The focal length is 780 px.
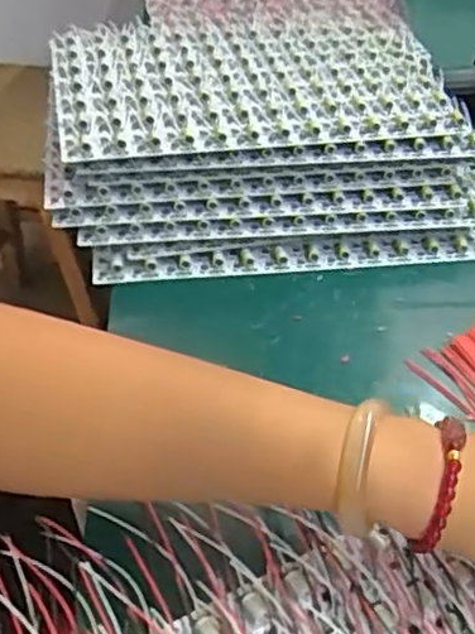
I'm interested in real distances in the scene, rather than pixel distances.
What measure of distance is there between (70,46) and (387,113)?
281 mm

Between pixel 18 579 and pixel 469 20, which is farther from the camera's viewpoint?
pixel 469 20

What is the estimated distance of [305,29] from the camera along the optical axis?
727 millimetres

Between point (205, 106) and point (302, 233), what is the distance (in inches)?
4.86

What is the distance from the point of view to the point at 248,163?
1.832ft

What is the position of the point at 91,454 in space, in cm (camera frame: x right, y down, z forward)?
(-6.0, 5.8, 33.1)

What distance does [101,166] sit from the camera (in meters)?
0.550

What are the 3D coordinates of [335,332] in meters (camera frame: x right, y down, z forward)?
(0.064, 0.011, 0.502)

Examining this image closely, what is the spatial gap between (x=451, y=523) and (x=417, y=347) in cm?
20.2

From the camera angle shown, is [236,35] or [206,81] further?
[236,35]

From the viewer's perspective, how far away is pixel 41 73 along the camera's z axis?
1399 millimetres

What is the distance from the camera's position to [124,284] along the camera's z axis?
54.0 cm

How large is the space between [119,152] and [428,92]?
250mm

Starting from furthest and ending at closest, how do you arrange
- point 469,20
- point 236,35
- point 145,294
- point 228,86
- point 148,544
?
1. point 469,20
2. point 236,35
3. point 228,86
4. point 145,294
5. point 148,544

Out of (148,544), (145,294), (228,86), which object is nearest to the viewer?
(148,544)

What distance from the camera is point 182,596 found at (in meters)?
0.348

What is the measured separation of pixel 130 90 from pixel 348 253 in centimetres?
21.1

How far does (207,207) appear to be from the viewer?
0.558m

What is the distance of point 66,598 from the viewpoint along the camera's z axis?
348 mm

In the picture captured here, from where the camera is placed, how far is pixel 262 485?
33.0 cm

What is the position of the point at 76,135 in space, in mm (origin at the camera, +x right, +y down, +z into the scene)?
(-108, -123, 572)

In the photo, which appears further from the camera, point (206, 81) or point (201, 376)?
point (206, 81)

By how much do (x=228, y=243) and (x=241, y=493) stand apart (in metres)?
0.256
